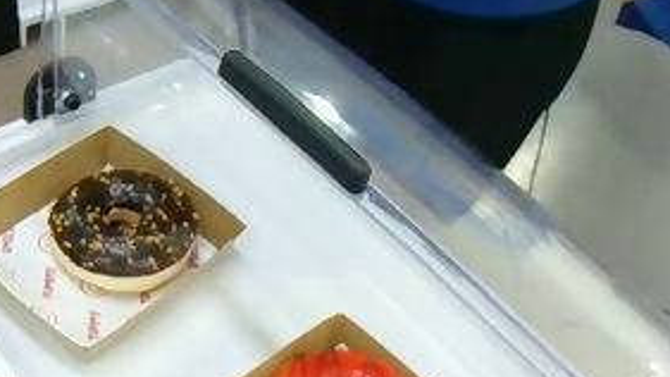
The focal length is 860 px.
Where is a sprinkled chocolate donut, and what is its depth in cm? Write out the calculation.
Location: (122, 223)
Opposite edges: (51, 230), (196, 230)
Size in the image = 196 - 51 = 145 px
Real size: about 9.2 cm
Depth = focal length * real size / size in the image = 860 * 9.2 / 145 = 54.6 cm
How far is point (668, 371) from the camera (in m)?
0.34
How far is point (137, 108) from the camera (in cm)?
64.4
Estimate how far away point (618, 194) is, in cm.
208.8
